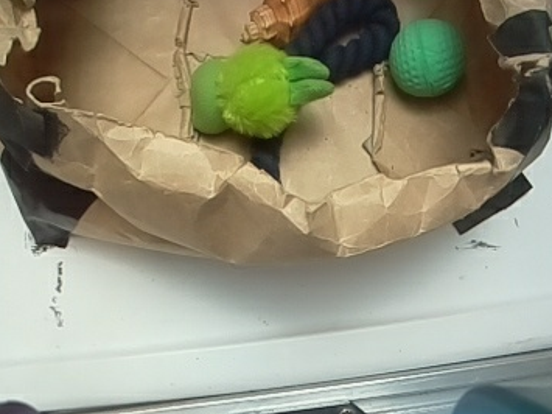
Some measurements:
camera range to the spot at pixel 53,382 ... 276 mm
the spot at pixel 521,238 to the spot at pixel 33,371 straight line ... 299 mm
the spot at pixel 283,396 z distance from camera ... 286 mm
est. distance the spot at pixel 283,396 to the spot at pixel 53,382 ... 133 mm
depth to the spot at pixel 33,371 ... 276 mm
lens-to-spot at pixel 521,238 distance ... 316 mm
